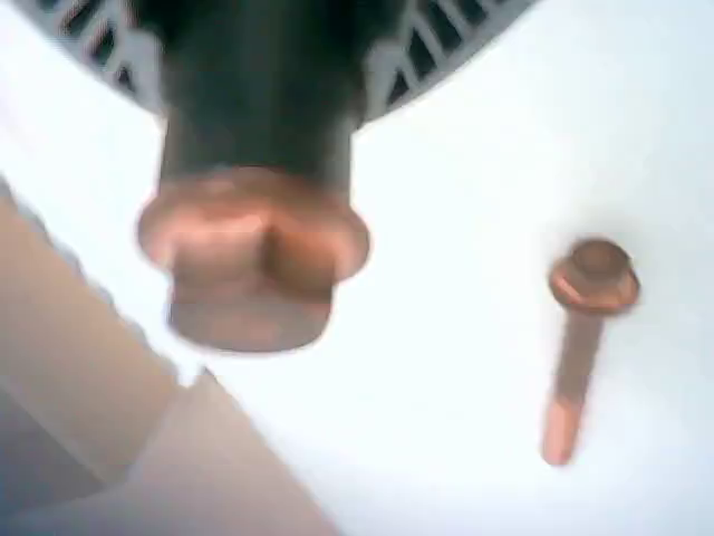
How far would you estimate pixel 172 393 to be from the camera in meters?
0.23

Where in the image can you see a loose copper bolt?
(584, 335)

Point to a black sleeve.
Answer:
(263,102)
